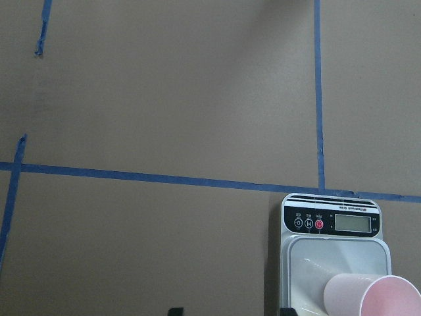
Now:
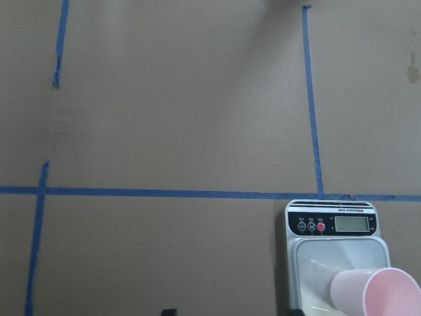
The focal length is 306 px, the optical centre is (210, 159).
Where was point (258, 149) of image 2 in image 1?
[256, 136]
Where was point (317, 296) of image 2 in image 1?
[309, 299]
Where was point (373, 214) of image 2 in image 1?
[377, 214]
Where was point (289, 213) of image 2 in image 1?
[285, 207]
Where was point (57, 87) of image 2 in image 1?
[41, 56]
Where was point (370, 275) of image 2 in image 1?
[369, 282]
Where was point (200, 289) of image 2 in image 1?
[183, 283]
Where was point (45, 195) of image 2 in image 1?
[20, 172]
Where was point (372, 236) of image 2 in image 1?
[374, 238]
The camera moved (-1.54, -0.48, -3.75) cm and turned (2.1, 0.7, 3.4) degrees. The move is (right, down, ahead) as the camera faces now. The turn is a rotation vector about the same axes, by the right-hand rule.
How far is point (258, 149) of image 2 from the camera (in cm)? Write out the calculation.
Match in image 1: (256, 136)
Lens distortion: small
Without the rotation = (256, 136) rotated by (-2.1, -0.7, -3.4) degrees = (251, 145)
Disparity in x = 251 − 258 = -7 px, too small to triangulate
Depth by eye ≈ 47.6 cm
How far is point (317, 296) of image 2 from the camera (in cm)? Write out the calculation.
Match in image 1: (309, 299)
Lens distortion: small
Without the rotation = (309, 299) rotated by (-2.1, -0.7, -3.4) degrees = (315, 306)
Disparity in y = 306 − 296 = 10 px
Pixels from centre = 306 − 159 = 147 px
Depth = (focal length × move down − pixels from centre × move ahead) ÷ disparity = (306 × (-0.48) − 147 × (-3.75)) ÷ 10 = (-146.88 − (-551.25)) ÷ 10 = 404.37 ÷ 10 = 40.4 cm
